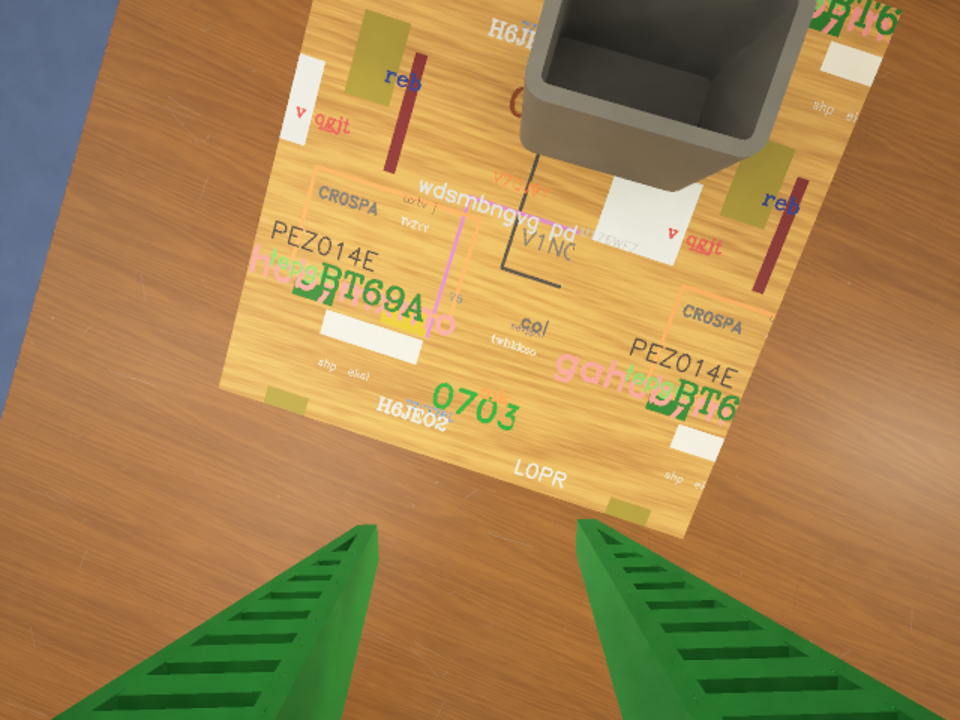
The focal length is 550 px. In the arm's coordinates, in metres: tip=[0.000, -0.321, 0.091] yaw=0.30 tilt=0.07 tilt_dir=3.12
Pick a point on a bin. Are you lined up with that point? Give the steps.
Bin: pixel (663, 75)
Spot straight below the gripper: (493, 392)
Gap right in the picture: about 0.087 m
Gap up in the picture: about 0.160 m
Picture right, in the arm's axes = (cos(yaw), sin(yaw)) = (cos(0.30), sin(0.30)) = (0.955, 0.296)
Picture up, in the arm's axes = (-sin(yaw), cos(yaw)) = (-0.296, 0.955)
Move = gap right * picture right + gap up * picture up = 0.087 * (0.955, 0.296) + 0.160 * (-0.296, 0.955) = (0.036, 0.179) m
Goal = tip + move = (0.000, -0.321) + (0.036, 0.179) = (0.036, -0.142) m
Distance to move = sqrt(0.036^2 + 0.179^2) = 0.183 m
Lined up (within 0.02 m)? 0.183 >= 0.02, so no
